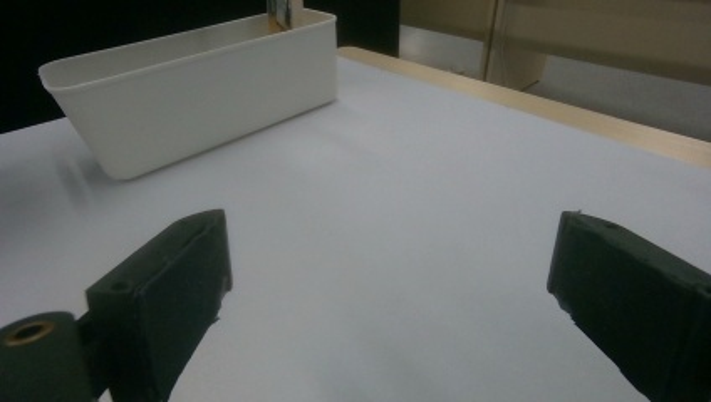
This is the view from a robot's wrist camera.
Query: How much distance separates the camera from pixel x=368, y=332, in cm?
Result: 20.6cm
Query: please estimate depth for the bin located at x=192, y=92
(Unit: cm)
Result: 33.2cm
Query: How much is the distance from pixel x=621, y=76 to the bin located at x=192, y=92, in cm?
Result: 257.3cm
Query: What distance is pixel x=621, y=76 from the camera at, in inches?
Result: 83.8in
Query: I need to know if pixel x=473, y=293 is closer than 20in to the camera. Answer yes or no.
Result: yes
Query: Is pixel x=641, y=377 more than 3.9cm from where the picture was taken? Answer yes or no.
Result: yes
